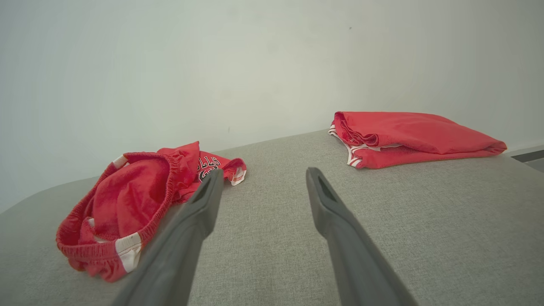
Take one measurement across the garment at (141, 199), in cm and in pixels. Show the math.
Physical span ~ 22.3 cm
Opposite edges: (68, 259), (201, 151)
Span in the image = sqrt((201 - 68)**2 + (259 - 151)**2) = 171 px
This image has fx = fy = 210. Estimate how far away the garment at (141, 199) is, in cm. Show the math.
Depth = focal length * physical span / span in the image = 210 * 22.3 / 171 = 27.4 cm
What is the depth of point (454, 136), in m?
0.313
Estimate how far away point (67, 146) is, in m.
0.666
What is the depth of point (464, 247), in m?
0.184
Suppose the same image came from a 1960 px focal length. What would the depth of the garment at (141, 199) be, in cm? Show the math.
Depth = focal length * physical span / span in the image = 1960 * 22.3 / 171 = 255.6 cm
